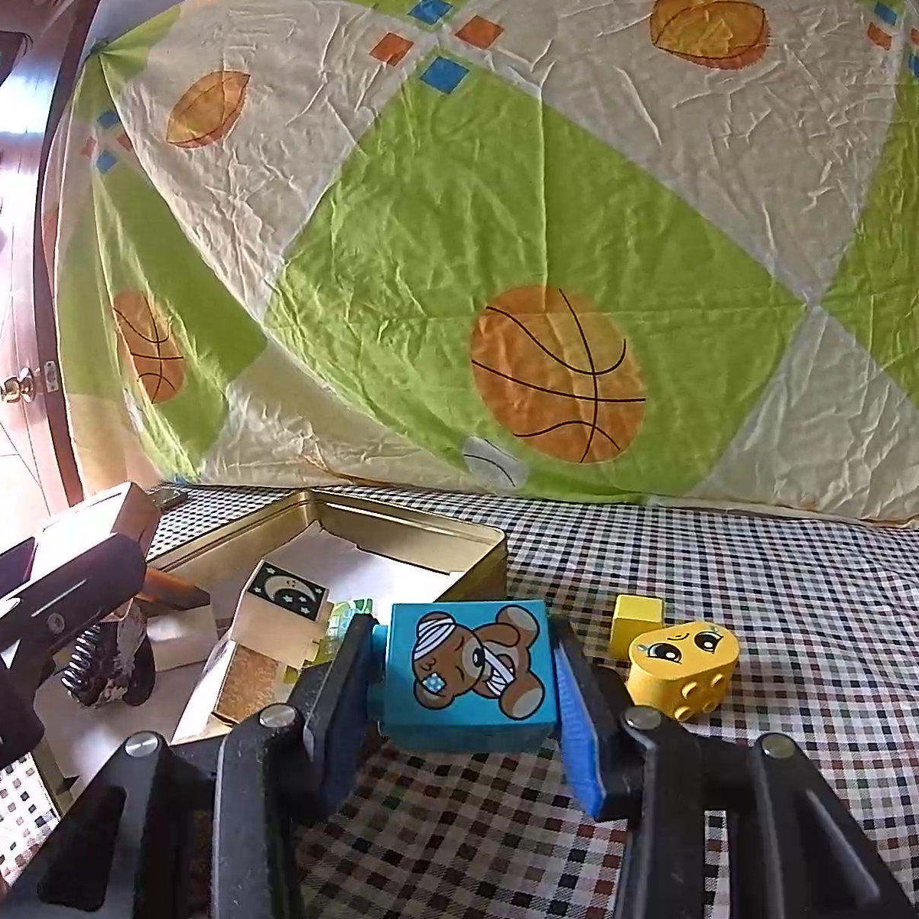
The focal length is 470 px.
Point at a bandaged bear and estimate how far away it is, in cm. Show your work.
Pixel: (487, 660)
Edge pixels: (413, 670), (530, 661)
Size in the image = √((530 − 413)² + (670 − 661)²) = 117 px
Actual size ≈ 2.6 cm
Depth = focal length × actual size ÷ size in the image = 470 × 2.6 ÷ 117 = 10.4 cm
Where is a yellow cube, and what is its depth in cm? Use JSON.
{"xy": [635, 615], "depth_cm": 23.9}
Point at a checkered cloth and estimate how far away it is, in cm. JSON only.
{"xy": [517, 874], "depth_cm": 13.3}
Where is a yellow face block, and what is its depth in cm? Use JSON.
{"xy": [682, 667], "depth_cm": 19.1}
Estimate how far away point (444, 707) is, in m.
0.09
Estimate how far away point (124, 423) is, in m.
0.58
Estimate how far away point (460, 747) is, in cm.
9.6
